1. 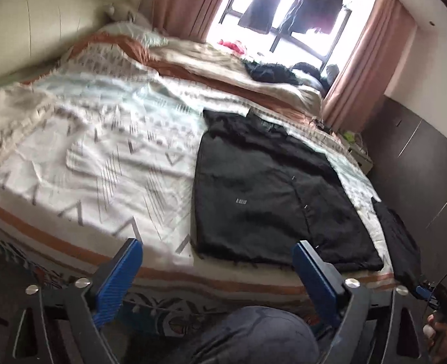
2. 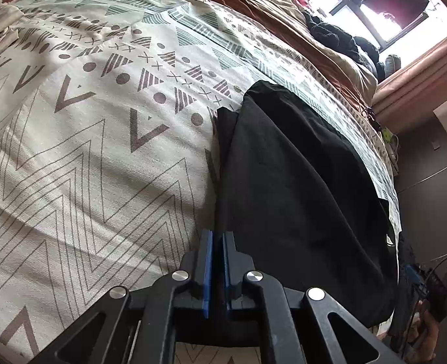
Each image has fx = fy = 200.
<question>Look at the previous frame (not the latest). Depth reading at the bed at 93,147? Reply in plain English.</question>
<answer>0.30 m or so.</answer>
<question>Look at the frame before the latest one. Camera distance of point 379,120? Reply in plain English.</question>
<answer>I'd say 1.69 m.</answer>
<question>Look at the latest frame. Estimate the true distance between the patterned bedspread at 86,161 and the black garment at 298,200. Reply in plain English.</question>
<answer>Estimated: 0.20 m.</answer>
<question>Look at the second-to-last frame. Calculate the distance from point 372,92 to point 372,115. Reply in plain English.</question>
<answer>Looks like 0.29 m.</answer>
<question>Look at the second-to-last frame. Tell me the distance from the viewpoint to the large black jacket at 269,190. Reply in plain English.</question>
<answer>The camera is 0.39 m from the large black jacket at 269,190.</answer>
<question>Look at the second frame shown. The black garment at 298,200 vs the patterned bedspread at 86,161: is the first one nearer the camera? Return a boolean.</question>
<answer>false</answer>
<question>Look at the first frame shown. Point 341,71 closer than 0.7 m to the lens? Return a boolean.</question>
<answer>false</answer>
